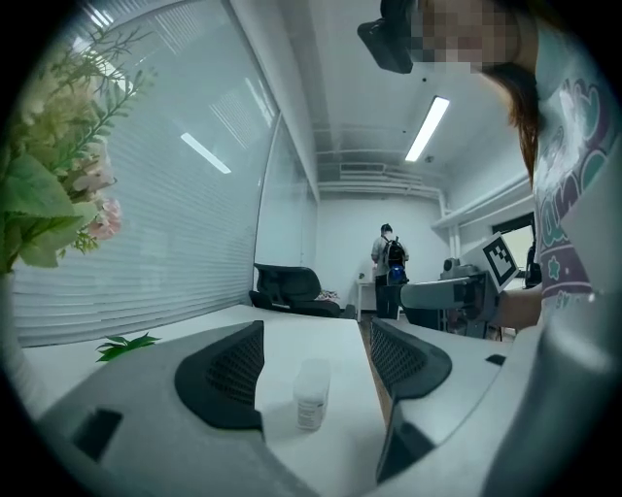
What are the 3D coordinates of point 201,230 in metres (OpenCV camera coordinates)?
(-0.454, -0.074, 0.492)

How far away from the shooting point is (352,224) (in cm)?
300.2

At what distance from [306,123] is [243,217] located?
2002mm

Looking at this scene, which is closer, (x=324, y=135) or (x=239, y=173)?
(x=239, y=173)

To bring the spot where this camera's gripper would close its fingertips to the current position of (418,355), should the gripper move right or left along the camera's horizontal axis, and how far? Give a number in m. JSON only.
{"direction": "right", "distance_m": 0.031}

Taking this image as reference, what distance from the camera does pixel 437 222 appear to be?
2.575 m

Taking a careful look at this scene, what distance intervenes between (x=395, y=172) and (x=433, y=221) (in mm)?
1464

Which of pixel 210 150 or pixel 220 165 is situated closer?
pixel 210 150

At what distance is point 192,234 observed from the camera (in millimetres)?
452

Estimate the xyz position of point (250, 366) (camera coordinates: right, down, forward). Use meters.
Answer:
(-0.039, 0.069, 0.068)

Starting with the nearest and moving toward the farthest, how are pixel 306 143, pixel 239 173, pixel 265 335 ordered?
pixel 265 335
pixel 239 173
pixel 306 143

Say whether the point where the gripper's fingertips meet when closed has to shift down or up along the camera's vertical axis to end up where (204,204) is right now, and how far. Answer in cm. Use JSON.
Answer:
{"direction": "up", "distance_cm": 23.4}

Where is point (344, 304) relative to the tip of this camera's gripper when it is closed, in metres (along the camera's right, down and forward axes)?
(0.551, 1.050, 2.674)

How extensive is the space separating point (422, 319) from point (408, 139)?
315.8cm

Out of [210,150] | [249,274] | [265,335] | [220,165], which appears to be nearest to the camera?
[265,335]

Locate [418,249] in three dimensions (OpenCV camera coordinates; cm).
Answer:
(219.3, 1.9, 278.9)

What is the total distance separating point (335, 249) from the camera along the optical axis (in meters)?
2.949

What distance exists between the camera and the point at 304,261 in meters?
2.117

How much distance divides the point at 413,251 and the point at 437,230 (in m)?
0.869

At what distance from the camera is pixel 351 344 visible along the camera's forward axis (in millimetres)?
385

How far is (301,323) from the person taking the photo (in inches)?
21.02

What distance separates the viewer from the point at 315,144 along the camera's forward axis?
2465 millimetres

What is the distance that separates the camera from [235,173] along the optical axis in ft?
2.129

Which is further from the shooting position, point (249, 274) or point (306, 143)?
point (306, 143)

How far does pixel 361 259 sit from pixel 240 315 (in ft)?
8.635

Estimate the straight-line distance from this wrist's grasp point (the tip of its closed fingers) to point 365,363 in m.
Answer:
0.300

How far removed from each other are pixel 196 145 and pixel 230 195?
0.281 m
